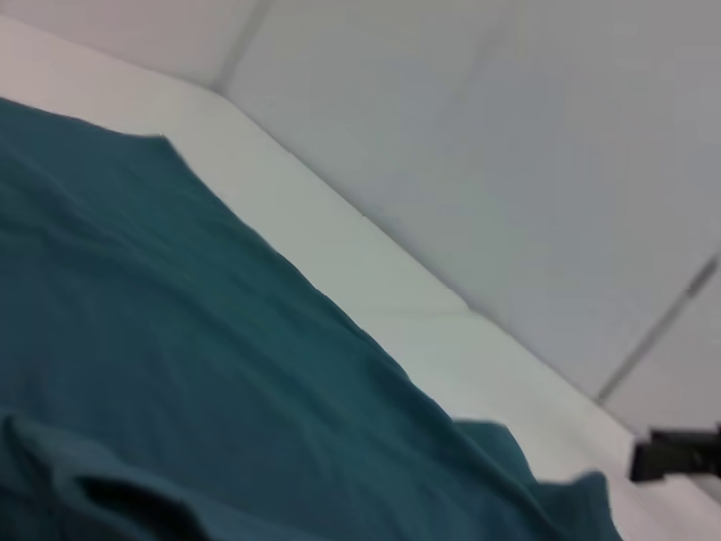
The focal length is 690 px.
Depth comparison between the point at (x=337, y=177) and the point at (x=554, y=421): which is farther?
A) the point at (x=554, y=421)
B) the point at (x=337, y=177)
B
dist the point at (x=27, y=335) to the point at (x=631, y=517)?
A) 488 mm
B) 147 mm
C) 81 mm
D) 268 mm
A
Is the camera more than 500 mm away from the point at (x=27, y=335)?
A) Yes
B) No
B
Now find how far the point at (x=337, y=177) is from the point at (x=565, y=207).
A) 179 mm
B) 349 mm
B
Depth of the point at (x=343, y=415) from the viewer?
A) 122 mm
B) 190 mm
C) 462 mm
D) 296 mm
C
